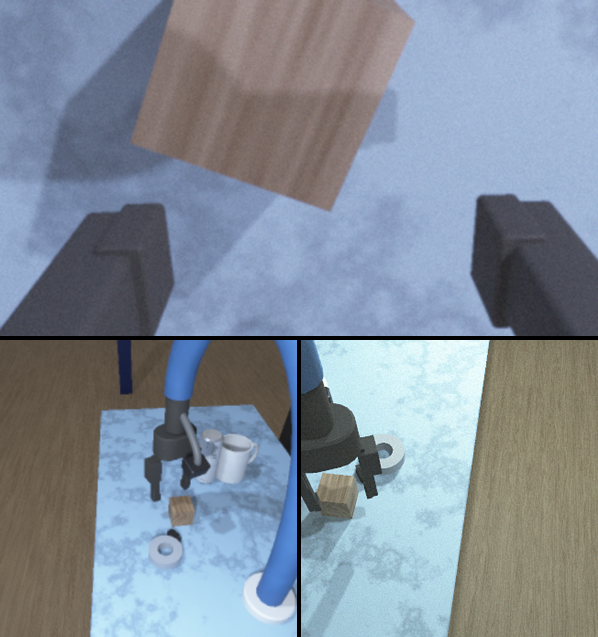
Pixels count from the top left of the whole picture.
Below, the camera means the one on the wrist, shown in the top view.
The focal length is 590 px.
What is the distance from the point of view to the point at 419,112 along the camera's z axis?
0.176 meters

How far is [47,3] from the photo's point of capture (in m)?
0.166

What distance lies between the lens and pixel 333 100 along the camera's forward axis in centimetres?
12.6

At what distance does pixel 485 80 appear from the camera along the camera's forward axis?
0.562 ft

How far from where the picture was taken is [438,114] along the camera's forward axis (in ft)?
0.577

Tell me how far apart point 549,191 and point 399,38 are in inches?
3.69

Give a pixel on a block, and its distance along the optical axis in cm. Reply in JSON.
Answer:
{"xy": [269, 67], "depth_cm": 12.4}

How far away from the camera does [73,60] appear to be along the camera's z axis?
0.173 m

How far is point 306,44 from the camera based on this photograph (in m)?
0.122

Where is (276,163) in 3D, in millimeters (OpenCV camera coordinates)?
(-5, -1, 133)

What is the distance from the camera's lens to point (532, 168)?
0.182m

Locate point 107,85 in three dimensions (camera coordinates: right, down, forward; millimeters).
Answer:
(-55, -24, 175)
